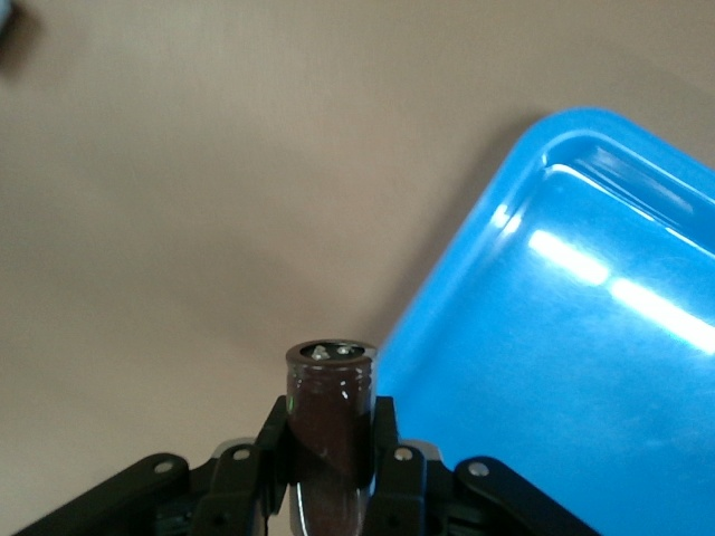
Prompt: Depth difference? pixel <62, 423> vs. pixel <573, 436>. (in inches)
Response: 1.5 in

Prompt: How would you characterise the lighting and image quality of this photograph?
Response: The image is somewhat soft and grainy, with bright overhead light reflecting off glossy surfaces.

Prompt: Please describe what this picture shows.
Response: A black two-fingered gripper holds a dark brown cylindrical component, which appears to be a capacitor, over a beige surface beside a shiny blue tray.

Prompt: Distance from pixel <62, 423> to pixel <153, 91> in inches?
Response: 9.1 in

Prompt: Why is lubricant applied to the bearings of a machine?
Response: Lubricant reduces friction and wear between the moving parts.

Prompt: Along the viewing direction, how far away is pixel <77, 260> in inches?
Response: 11.0 in

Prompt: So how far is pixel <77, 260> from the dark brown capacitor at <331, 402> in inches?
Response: 9.4 in

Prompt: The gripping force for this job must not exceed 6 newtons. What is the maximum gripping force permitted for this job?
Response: 6 newtons

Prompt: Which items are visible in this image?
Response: The image shows a black gripper, a brown cylindrical component, a blue tray and part of an unidentified object in the top left corner.

